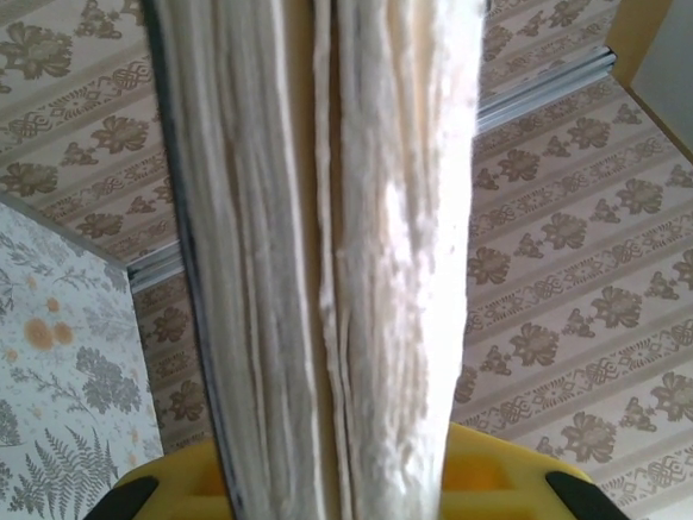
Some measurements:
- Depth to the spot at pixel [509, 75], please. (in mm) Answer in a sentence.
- It's about 801 mm away.
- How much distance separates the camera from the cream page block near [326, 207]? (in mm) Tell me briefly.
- Approximately 52 mm.
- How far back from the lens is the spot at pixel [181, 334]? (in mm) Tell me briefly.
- 813 mm.
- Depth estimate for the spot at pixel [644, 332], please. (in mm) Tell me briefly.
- Around 677 mm.
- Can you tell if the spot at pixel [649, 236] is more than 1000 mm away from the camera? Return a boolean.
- False
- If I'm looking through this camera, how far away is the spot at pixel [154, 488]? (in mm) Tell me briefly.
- Looks like 62 mm.
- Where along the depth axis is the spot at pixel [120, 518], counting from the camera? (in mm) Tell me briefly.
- About 56 mm.
